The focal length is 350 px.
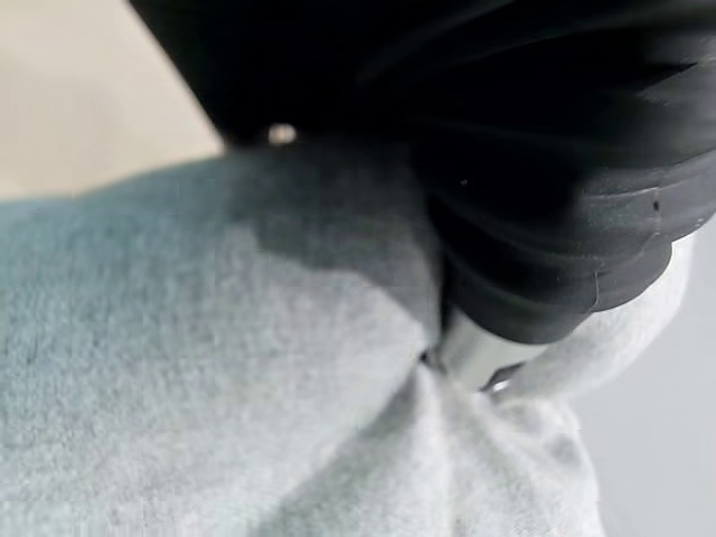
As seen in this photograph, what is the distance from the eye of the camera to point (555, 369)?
9.3cm

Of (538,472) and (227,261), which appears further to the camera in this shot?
(538,472)

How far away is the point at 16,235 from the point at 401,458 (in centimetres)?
8.2

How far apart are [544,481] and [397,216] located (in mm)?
81

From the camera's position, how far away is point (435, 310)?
0.066m

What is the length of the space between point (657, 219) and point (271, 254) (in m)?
0.064

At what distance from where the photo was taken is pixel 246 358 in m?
0.059

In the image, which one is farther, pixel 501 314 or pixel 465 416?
pixel 465 416

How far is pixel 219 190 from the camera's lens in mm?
65

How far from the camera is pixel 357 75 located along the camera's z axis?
0.062 m

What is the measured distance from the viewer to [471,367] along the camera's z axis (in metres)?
0.083

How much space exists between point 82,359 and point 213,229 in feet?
0.096

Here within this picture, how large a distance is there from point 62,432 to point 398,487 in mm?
59

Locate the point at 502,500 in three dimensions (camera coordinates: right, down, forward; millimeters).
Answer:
(33, 52, 86)

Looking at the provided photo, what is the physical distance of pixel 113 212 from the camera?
63 millimetres

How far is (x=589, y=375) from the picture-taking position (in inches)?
3.64

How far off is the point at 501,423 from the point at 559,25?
0.090m

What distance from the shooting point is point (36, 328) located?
0.056 metres

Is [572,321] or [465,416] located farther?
[465,416]

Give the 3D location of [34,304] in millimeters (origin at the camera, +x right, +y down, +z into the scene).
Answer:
(-54, 3, 57)

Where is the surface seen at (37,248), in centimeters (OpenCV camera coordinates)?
(-5.6, -0.7, 6.0)
